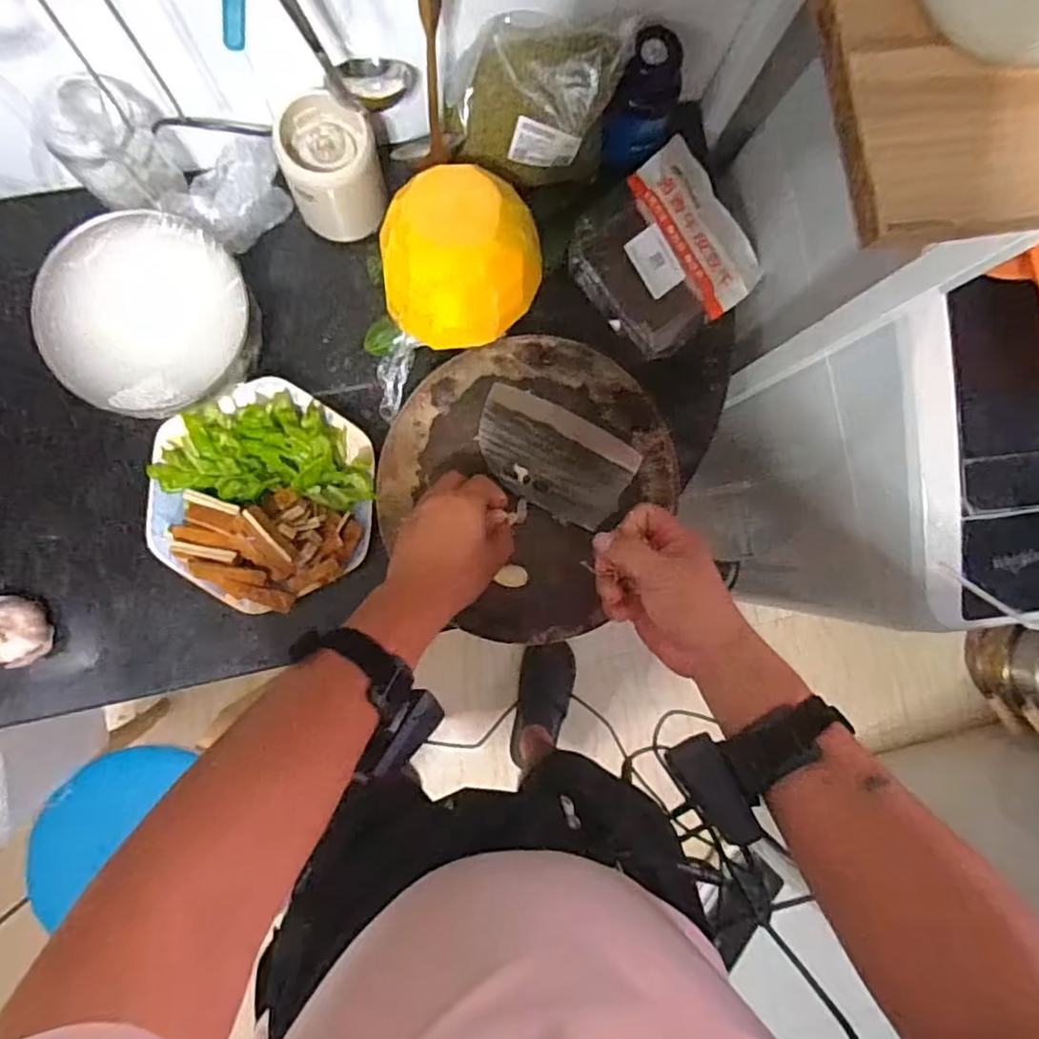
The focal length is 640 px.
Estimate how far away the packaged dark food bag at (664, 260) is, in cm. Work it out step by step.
Opposite edges: (619, 184), (719, 318)
True size ≈ 17.2 cm
Size in pixels = √((719 − 619)² + (318 − 184)²) = 167 px
Depth = focal length × true size / size in pixels = 640 × 17.2 / 167 = 65.9 cm
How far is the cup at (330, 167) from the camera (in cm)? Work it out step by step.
Opposite edges: (307, 92), (357, 242)
True size ≈ 14.1 cm
Size in pixels = √((357 − 307)² + (242 − 92)²) = 158 px
Depth = focal length × true size / size in pixels = 640 × 14.1 / 158 = 57.1 cm
